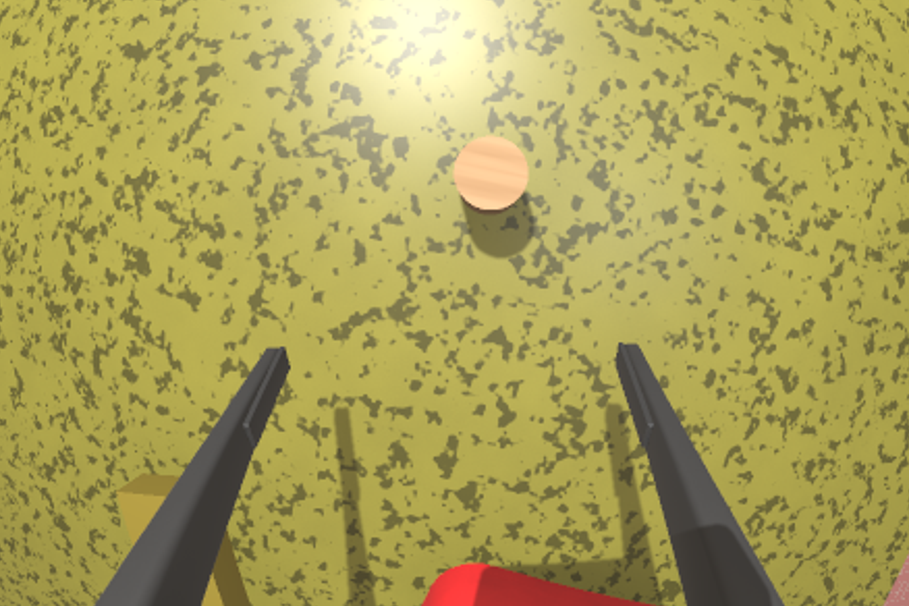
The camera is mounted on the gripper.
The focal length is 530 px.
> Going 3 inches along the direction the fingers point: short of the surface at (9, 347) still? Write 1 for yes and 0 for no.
0
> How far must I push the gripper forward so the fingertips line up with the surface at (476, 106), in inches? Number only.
3.7
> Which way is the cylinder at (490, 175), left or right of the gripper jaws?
right
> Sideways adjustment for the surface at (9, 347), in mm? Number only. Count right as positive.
-264
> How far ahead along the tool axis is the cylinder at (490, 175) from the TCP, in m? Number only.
0.050
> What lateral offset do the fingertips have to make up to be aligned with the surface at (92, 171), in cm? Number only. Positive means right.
-18.8
